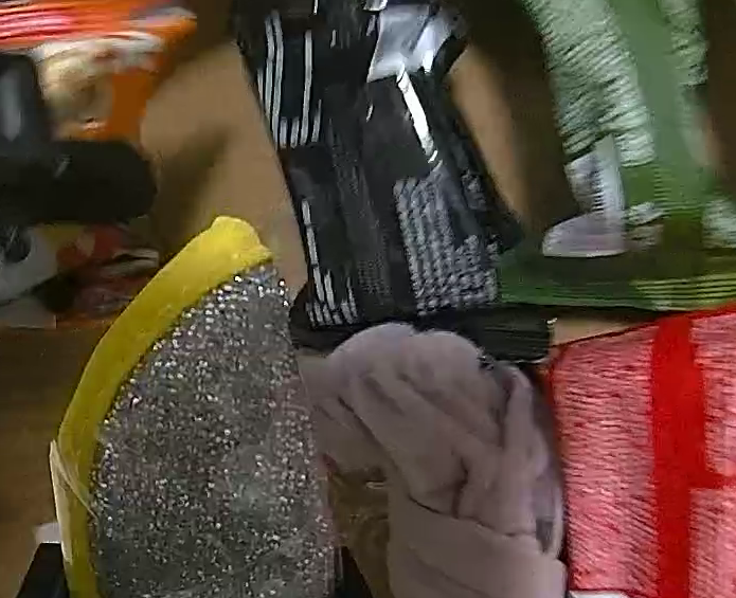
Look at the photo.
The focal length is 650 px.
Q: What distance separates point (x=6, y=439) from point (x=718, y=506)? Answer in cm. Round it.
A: 20
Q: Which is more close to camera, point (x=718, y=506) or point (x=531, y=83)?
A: point (x=718, y=506)
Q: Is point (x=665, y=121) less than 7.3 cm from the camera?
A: no
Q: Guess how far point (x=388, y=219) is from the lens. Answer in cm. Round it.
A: 18
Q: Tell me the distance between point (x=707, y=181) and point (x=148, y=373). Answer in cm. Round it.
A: 12
